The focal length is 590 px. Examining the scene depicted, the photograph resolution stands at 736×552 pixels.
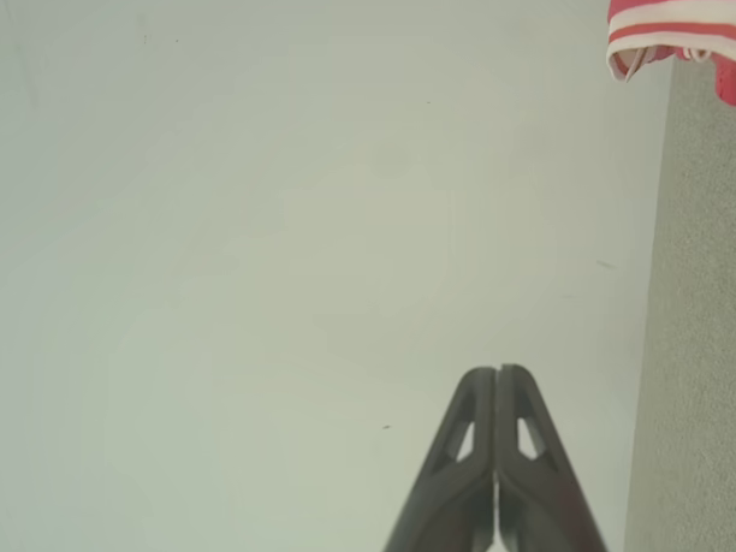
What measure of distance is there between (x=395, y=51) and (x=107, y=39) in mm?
234

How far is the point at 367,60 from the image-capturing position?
537 millimetres

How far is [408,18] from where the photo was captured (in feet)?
1.708

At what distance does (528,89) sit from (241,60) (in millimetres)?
239

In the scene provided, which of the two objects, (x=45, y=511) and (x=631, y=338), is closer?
(x=631, y=338)

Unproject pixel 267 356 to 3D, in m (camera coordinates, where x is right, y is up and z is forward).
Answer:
(-0.098, -0.082, 0.632)

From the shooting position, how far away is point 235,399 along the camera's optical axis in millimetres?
650

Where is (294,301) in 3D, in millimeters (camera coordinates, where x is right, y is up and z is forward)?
(-69, -26, 612)

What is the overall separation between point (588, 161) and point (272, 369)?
370 millimetres

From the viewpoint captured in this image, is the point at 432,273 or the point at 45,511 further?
the point at 45,511

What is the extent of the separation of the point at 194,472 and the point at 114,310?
18.7 centimetres

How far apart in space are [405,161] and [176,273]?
245 mm

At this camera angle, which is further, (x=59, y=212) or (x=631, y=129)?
(x=59, y=212)

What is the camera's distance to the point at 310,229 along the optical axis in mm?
589

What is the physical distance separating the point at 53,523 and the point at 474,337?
1.731 ft

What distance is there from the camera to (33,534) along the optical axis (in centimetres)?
73.9

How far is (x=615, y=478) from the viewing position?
0.595m

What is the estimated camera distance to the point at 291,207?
0.587 m

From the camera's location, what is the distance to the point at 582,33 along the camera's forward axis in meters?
0.489

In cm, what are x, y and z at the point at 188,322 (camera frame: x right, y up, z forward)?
(-17.1, -4.9, 63.7)

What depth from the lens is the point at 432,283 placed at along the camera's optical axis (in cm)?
57.7
